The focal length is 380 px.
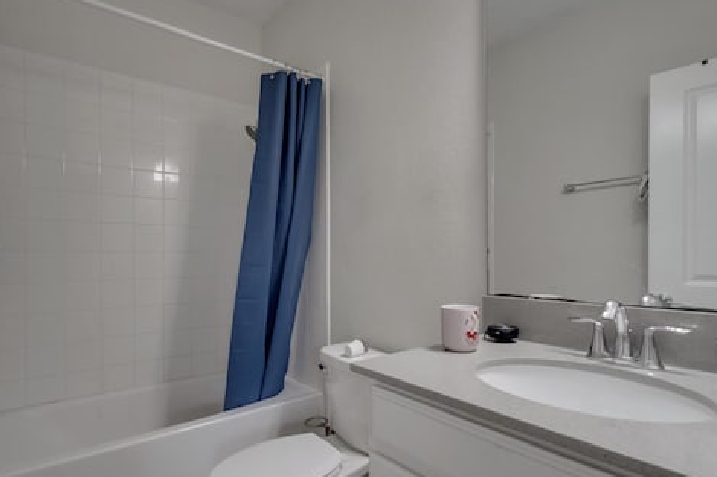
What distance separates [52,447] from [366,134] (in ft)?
6.35

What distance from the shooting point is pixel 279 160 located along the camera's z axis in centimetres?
176

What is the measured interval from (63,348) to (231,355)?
32.1 inches

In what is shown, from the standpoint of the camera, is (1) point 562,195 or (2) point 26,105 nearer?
(1) point 562,195

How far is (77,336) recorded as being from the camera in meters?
1.81

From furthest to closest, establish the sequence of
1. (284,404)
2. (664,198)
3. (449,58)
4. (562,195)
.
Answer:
(284,404) > (449,58) > (562,195) > (664,198)

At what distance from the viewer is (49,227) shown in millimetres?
1781

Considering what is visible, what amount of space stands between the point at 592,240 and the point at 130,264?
6.69 ft

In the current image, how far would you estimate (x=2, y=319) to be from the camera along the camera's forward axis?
1648 millimetres

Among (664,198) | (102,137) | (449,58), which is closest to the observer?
(664,198)

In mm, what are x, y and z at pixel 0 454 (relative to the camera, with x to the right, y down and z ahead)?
(-1425, 866, 1493)

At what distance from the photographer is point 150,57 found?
81.8 inches

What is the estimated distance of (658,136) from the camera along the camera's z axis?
0.90 meters

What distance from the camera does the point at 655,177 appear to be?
90cm

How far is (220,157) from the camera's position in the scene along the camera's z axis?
2.28 m

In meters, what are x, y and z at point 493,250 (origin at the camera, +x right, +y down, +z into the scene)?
(0.42, 0.04, 1.19)

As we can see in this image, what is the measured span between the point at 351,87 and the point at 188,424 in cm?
154

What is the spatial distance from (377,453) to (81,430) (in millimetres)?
1644

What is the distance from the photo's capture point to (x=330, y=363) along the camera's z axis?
4.52 ft

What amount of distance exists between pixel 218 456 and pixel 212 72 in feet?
6.59

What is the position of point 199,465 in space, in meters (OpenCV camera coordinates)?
(-0.60, 0.86, 1.41)

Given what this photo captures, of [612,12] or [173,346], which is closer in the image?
[612,12]

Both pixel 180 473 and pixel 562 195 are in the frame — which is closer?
pixel 562 195
